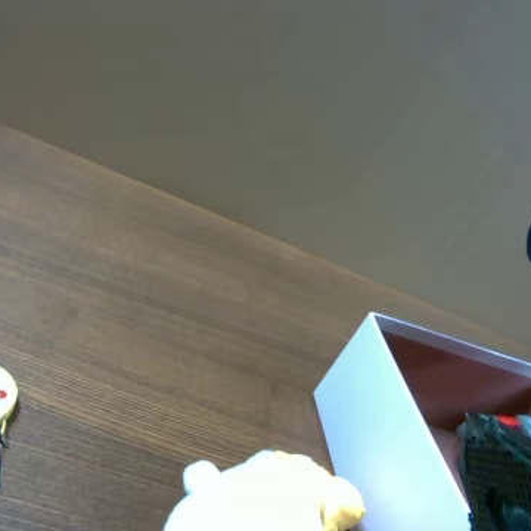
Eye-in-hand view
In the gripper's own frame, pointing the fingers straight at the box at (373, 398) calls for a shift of 92 mm right and 144 mm down.
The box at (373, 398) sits 243 mm from the gripper's fingertips.
